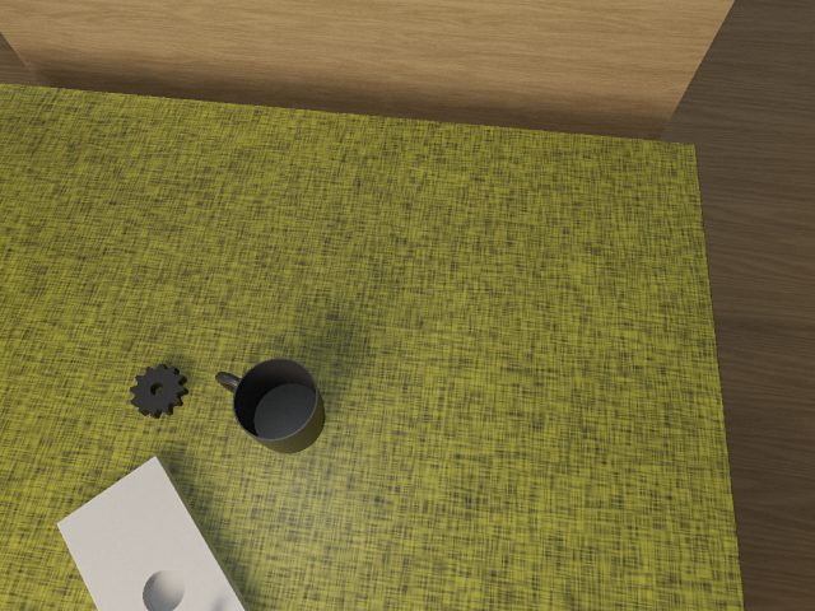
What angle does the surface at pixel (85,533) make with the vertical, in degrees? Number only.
90
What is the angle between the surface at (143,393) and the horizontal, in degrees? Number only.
1
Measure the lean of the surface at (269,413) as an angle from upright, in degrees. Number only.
90
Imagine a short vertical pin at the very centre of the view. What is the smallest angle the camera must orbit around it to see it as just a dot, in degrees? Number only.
26
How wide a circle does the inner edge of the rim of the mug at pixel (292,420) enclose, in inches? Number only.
3
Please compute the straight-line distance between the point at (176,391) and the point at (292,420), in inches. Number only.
5
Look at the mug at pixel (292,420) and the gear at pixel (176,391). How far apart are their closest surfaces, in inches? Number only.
2
